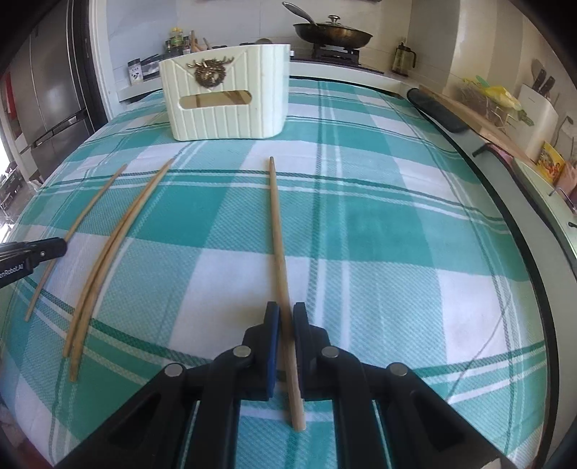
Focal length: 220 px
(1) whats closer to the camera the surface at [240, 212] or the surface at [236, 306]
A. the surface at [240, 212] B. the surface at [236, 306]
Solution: B.
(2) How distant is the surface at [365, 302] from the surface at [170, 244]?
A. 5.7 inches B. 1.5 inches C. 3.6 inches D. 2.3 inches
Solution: A.
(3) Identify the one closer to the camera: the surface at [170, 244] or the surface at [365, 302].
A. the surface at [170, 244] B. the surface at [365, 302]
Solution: B.
